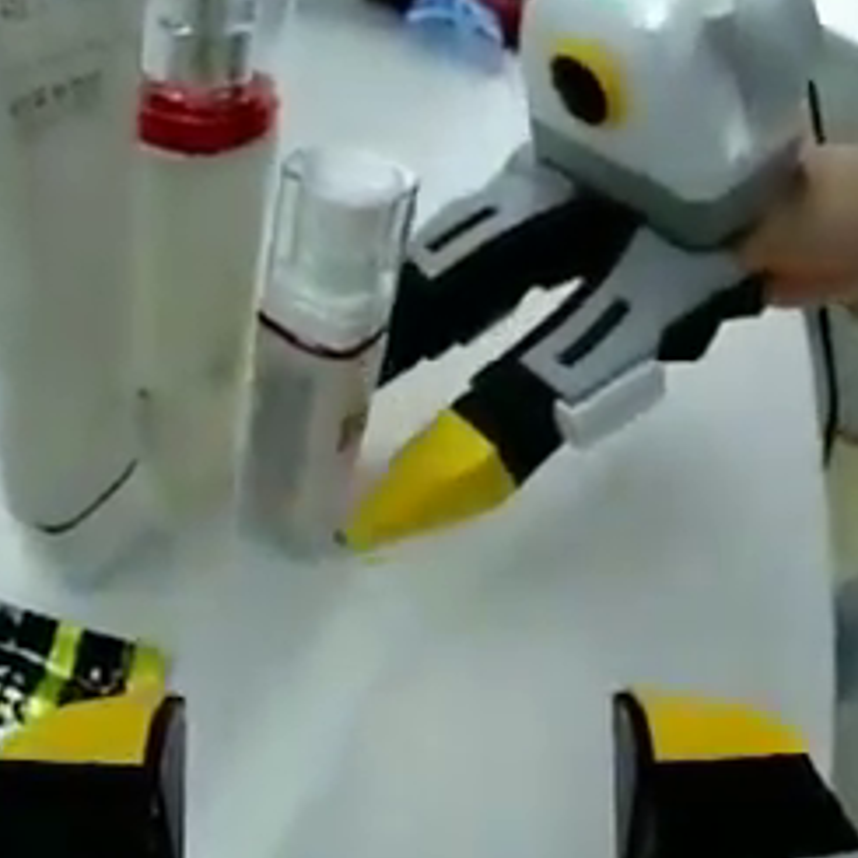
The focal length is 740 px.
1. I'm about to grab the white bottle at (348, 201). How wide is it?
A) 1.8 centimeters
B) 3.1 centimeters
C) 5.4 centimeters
B
